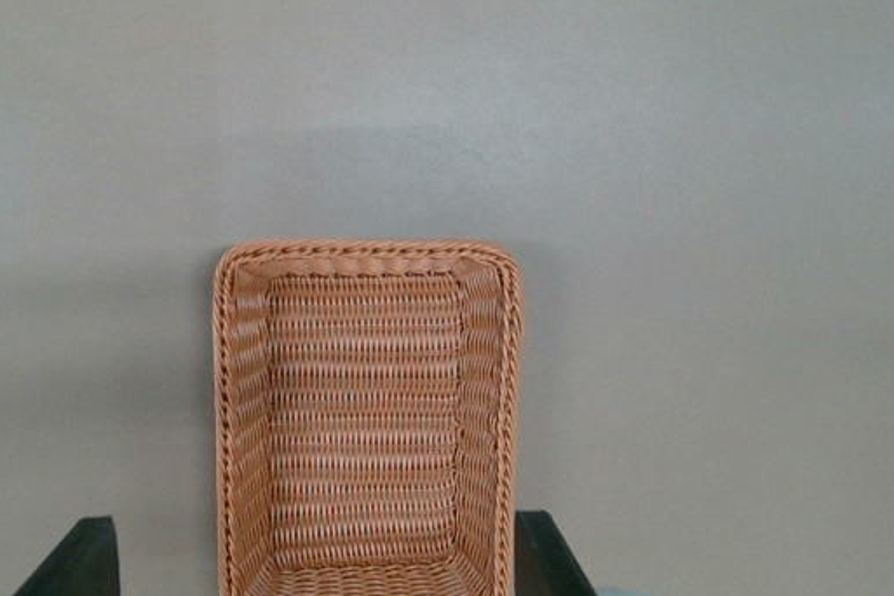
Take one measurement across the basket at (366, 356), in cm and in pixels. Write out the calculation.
Real size ≈ 23.8 cm
Opposite edges: (218, 440), (513, 440)
Size in the image = 513 - 218 = 295 px
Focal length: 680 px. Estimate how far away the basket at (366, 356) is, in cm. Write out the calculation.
Distance from the camera = focal length × real size / size in the image = 680 × 23.8 / 295 = 54.9 cm
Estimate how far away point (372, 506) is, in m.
0.609
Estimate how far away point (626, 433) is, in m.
0.609
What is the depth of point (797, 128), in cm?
57.4
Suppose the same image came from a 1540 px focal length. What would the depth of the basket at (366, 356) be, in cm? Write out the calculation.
Distance from the camera = focal length × real size / size in the image = 1540 × 23.8 / 295 = 124.2 cm
